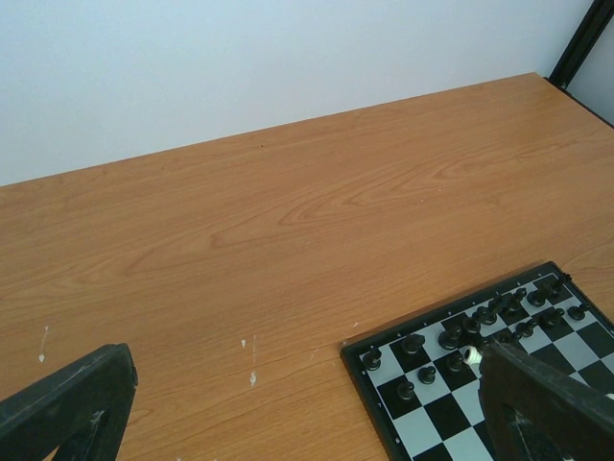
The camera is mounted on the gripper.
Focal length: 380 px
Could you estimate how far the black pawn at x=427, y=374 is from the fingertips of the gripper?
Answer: I'd put it at 29.8 centimeters.
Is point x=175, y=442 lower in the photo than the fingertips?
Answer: Yes.
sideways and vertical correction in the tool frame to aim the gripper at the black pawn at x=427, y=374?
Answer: Shift 11.5 centimeters to the right and 19.7 centimeters down.
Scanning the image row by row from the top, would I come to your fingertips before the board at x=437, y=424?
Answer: Yes.
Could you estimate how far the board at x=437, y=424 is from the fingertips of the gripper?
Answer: I'd put it at 29.9 centimeters.
